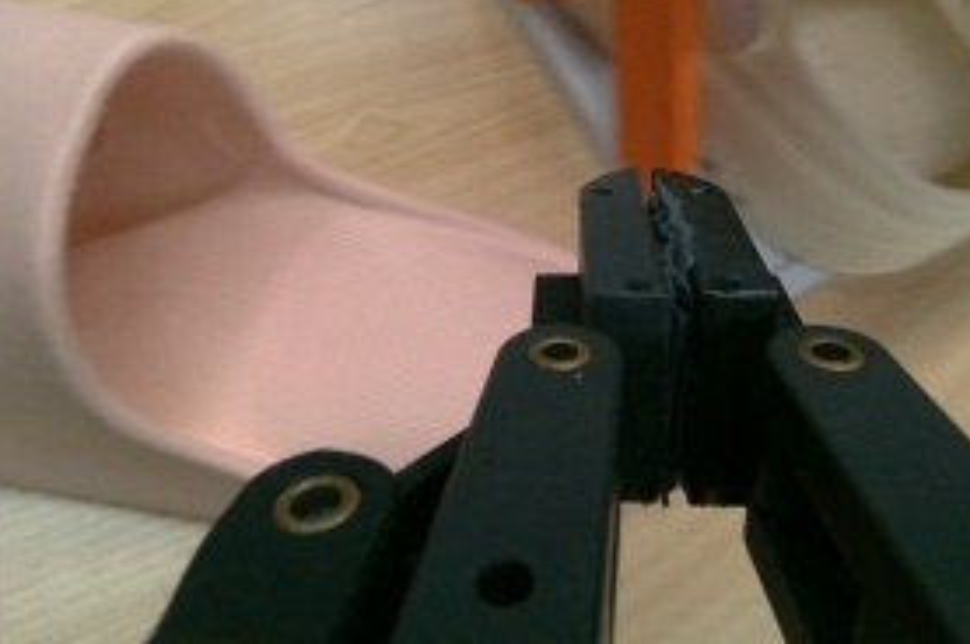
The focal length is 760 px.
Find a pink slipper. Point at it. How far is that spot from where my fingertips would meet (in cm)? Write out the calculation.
Where the fingertips would meet: at (639, 237), depth ≈ 11.2 cm
Pink slipper: at (145, 309), depth ≈ 18.7 cm
Forward = object depth − fingertip depth = 18.7 − 11.2 = 7.5 cm
Right of the fingertips ≈ -11.5 cm
Down from the fingertips ≈ 1.9 cm
Straight-line distance = √(forward² + right² + down²) = √(7.5² + (-11.5)² + 1.9²) = 13.9 cm
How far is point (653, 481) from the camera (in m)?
0.084
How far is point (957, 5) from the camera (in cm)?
25.8
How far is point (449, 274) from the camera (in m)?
0.205
